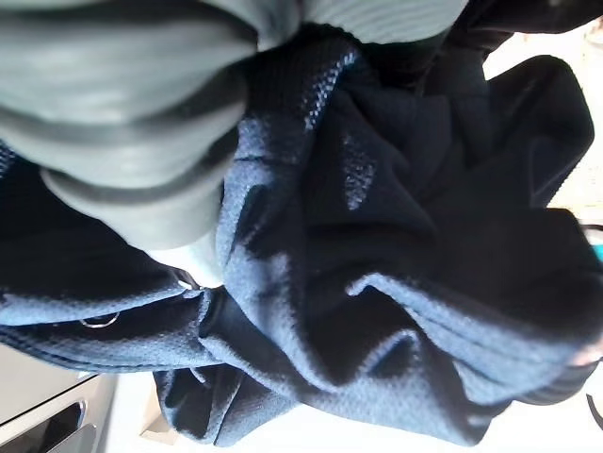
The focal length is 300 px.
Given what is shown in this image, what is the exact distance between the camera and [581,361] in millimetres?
65

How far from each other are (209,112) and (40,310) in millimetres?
63

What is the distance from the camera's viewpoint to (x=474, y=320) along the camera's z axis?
2.68 inches

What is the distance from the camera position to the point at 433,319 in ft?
0.232

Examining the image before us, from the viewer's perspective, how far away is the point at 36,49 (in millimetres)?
38

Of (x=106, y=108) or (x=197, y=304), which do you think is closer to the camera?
(x=106, y=108)

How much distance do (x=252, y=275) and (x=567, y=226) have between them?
85mm

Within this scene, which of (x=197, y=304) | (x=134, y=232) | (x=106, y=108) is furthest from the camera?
(x=197, y=304)

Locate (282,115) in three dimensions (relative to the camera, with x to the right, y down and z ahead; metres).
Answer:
(-0.001, -0.029, 0.068)

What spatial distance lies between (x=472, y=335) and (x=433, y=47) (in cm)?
7.2

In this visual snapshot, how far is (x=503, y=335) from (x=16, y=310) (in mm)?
113

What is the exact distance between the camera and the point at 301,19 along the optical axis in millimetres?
64

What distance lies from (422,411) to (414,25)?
92 millimetres

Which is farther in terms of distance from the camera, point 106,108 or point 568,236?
point 568,236

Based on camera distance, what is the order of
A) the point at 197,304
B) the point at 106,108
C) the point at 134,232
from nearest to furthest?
the point at 106,108 < the point at 134,232 < the point at 197,304

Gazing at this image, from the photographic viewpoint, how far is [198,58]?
0.047 meters

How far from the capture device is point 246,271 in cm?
7.0

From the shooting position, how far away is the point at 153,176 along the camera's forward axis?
56 mm

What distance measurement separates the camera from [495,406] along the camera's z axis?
0.251 feet

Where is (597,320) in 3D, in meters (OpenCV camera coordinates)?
(0.070, 0.018, 0.066)

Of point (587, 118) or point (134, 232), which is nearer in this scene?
point (134, 232)

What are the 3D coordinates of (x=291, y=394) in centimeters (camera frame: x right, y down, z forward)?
(0.1, 4.0, 7.8)

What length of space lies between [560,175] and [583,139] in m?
0.017
